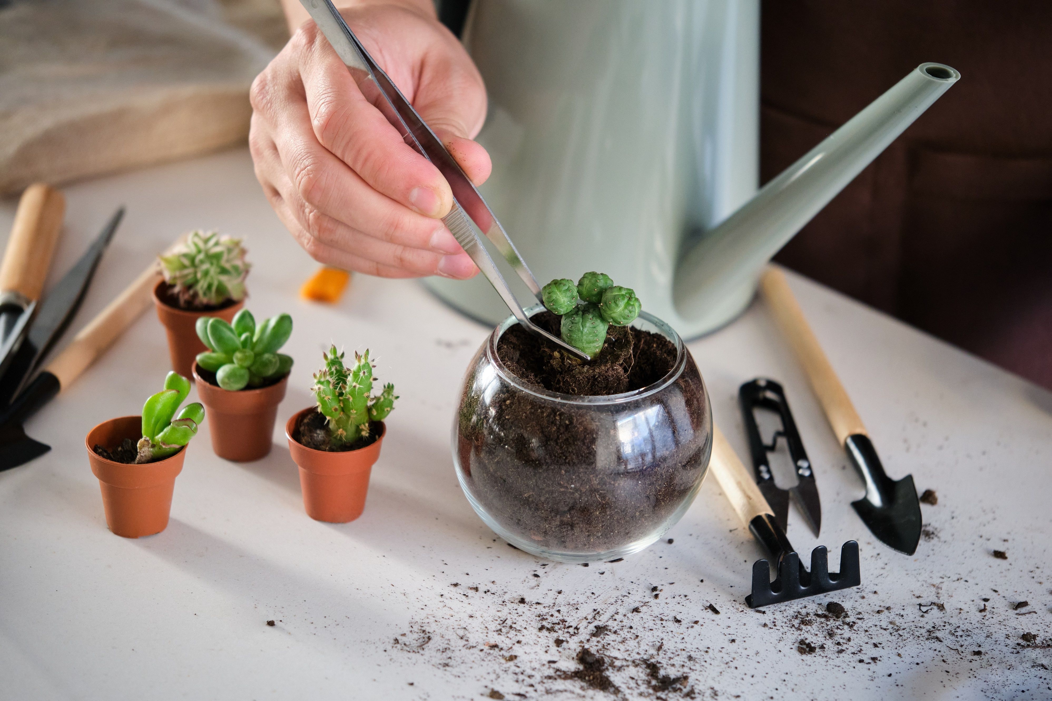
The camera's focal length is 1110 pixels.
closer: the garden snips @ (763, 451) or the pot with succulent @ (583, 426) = the pot with succulent
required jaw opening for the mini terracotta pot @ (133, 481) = 5.1 centimetres
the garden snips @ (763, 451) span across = 2.6 centimetres
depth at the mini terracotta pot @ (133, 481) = 45.2 centimetres
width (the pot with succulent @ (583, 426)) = 11.2 centimetres
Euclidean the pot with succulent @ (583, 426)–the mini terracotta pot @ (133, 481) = 18.5 centimetres
